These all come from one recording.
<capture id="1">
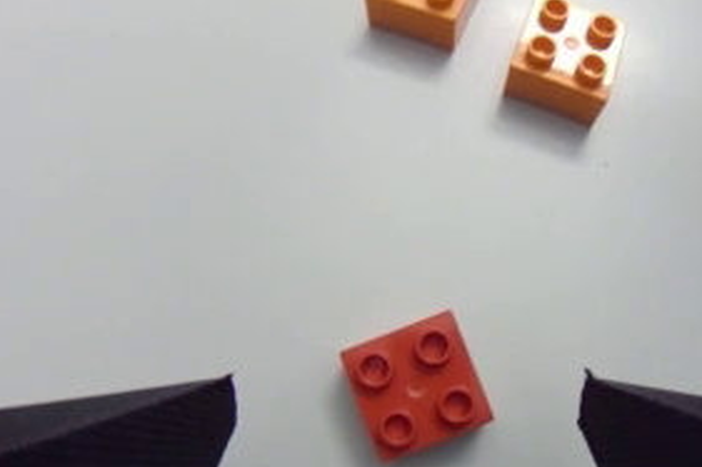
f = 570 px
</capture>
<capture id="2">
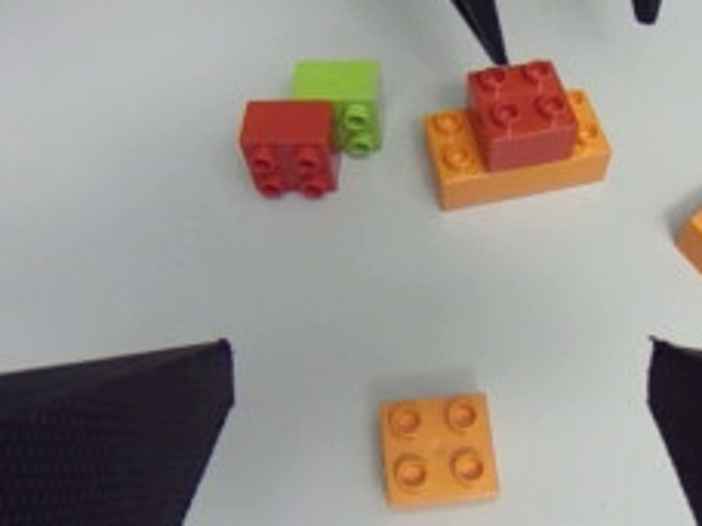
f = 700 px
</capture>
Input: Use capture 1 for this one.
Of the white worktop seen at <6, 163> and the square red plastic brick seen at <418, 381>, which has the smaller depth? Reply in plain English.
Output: Looks like the square red plastic brick.
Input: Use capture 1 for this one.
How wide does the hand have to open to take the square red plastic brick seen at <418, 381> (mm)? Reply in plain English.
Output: Around 32 mm across.
